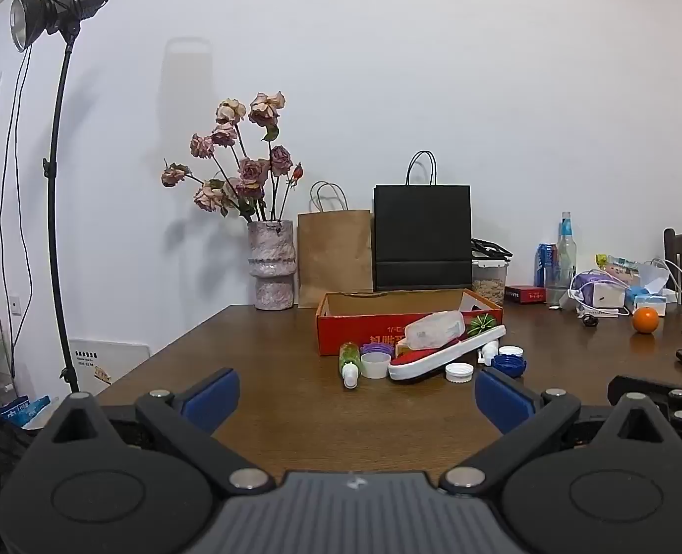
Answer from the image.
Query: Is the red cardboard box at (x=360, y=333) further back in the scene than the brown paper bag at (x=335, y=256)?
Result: No.
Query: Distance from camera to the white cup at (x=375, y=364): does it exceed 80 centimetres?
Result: No.
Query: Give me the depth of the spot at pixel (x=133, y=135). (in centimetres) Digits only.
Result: 105.6
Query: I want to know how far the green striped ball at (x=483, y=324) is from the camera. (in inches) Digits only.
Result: 23.8
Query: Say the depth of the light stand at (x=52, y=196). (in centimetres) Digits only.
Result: 75.7
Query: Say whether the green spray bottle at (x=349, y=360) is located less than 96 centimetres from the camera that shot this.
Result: Yes.
